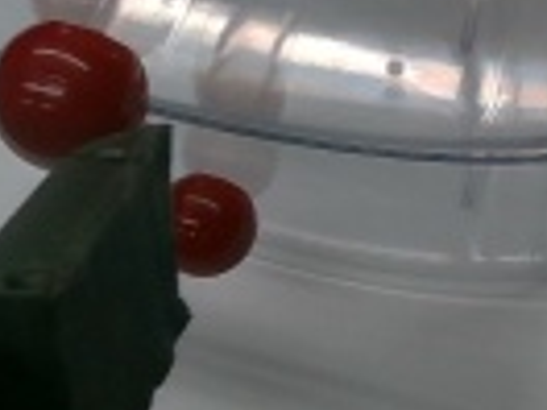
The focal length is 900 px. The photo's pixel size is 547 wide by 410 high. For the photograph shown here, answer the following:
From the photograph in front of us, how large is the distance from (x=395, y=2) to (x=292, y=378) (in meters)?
0.10

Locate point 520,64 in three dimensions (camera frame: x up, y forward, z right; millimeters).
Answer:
(32, 200, 57)

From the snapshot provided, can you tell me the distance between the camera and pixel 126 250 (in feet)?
0.26

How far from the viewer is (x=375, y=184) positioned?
0.19m

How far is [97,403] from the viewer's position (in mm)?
74

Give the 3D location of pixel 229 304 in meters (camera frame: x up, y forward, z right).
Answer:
(-0.019, 0.180, -0.008)

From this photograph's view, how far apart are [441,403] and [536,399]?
17 millimetres

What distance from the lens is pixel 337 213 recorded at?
0.613 ft

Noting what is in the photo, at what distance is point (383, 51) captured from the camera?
0.681ft

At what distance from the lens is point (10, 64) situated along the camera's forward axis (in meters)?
0.09

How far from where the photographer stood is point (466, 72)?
0.20m

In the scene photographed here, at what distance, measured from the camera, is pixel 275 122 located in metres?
0.20

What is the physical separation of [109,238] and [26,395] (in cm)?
1.4

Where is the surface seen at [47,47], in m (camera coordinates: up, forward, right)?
(0.016, 0.093, -0.023)

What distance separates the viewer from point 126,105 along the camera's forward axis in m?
0.09
